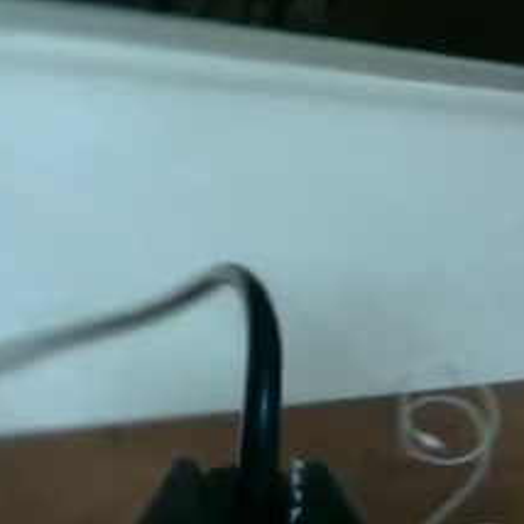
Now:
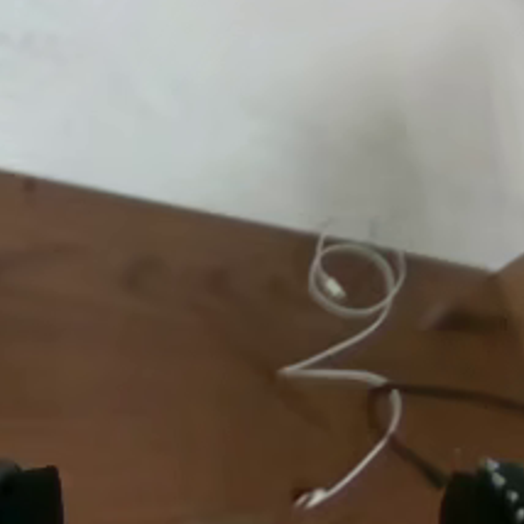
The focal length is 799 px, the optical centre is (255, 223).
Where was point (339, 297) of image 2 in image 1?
[438, 450]
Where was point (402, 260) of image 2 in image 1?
[490, 394]
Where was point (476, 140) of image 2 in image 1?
[516, 259]
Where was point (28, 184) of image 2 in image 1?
[111, 433]
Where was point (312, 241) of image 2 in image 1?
[394, 402]
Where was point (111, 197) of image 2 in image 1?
[191, 420]
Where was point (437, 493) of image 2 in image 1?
out of view
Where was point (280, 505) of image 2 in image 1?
out of view
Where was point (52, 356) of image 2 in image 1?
out of view
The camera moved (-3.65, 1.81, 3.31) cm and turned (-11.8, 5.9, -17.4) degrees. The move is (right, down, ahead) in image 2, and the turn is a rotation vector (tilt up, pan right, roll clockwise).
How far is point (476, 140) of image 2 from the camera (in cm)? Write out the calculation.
In image 1: (516, 259)
Lens distortion: small
Without the rotation = (516, 259) rotated by (11.8, -5.9, 17.4) degrees = (432, 160)
Shift in x = 432 − 476 = -44 px
Pixels from centre = 432 − 255 = 177 px
Depth = (focal length × move right − pixels from centre × move ahead) ÷ shift = (799 × (-3.65) − 177 × 3.31) ÷ (-44) = (-2916.35 − 585.87) ÷ (-44) = -3502.22 ÷ (-44) = 79.6 cm
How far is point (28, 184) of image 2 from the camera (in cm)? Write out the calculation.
In image 1: (111, 433)
Lens distortion: small
Without the rotation = (111, 433) rotated by (11.8, -5.9, 17.4) degrees = (-2, 205)
Shift in x = -2 − 28 = -30 px
Pixels from centre = -2 − 255 = -257 px
Depth = (focal length × move right − pixels from centre × move ahead) ÷ shift = (799 × (-3.65) − (-257) × 3.31) ÷ (-30) = (-2916.35 − (-850.67)) ÷ (-30) = -2065.68 ÷ (-30) = 68.9 cm
